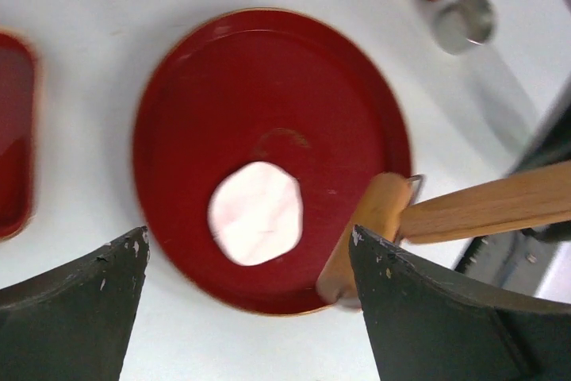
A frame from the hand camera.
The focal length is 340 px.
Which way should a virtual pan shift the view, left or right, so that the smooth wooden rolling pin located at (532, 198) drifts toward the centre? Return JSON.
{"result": "right"}
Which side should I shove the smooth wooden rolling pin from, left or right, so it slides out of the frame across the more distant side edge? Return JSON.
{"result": "right"}
